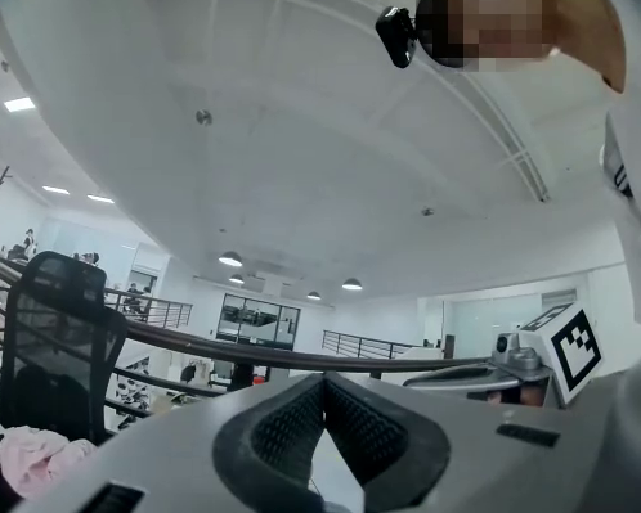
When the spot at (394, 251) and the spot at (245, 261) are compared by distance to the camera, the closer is the spot at (394, 251).
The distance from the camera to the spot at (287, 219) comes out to 4.38 meters.
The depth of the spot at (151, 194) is 2.51 meters.
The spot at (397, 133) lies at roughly 2.20 meters from the camera.
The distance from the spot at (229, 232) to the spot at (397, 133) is 4.64 meters.
